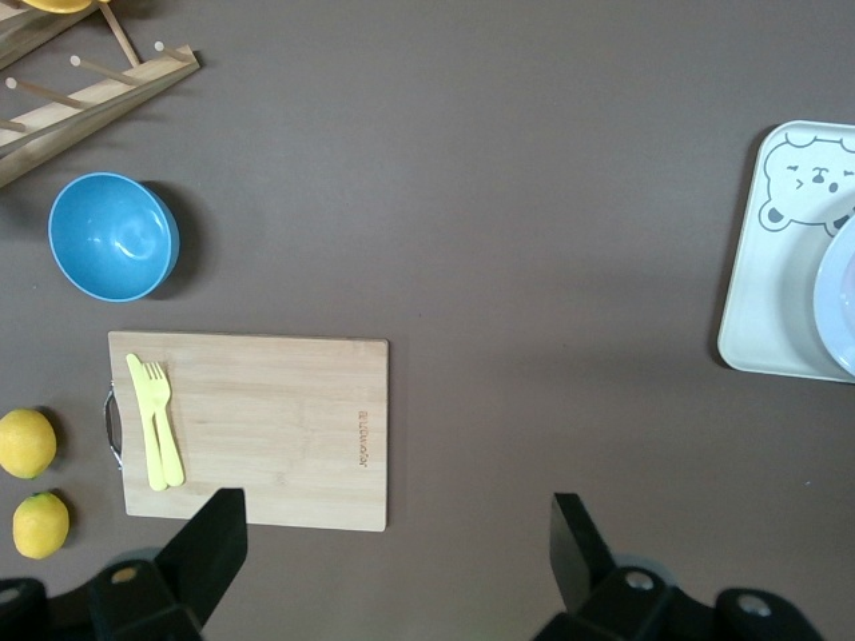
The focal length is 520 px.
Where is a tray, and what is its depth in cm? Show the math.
Location: (799, 206)
Edges: (786, 123), (786, 374)
Size in pixels = 374 - 123 = 251 px
Actual size: about 27.1 cm
Depth = focal length * actual size / size in pixels = 520 * 27.1 / 251 = 56.1 cm
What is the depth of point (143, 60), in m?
0.555
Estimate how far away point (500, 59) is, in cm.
53.8
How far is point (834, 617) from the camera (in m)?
0.635
